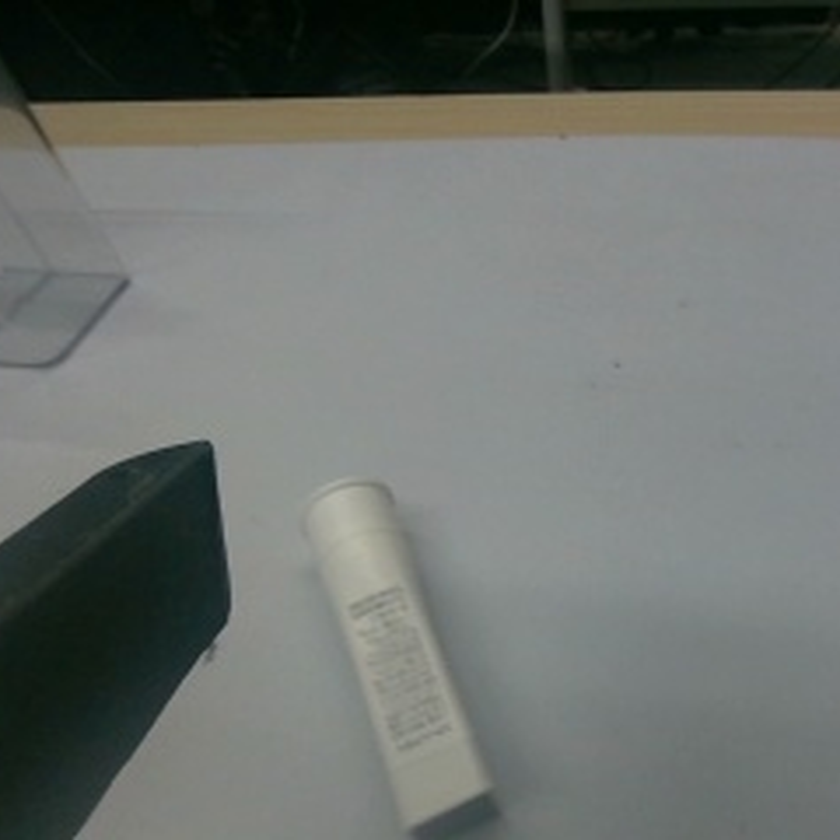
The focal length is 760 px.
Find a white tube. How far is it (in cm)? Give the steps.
Pixel: (400, 684)
Opposite edges: (355, 670), (434, 644)
Apparent span = sqrt((434 - 355)**2 + (670 - 644)**2) = 83 px
Physical span ~ 1.9 cm
Depth = focal length * physical span / apparent span = 760 * 1.9 / 83 = 17.4 cm
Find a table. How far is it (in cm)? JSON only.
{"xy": [761, 316], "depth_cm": 26.9}
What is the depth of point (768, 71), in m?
1.785
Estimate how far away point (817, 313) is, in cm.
26.8
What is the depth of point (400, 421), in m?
0.253
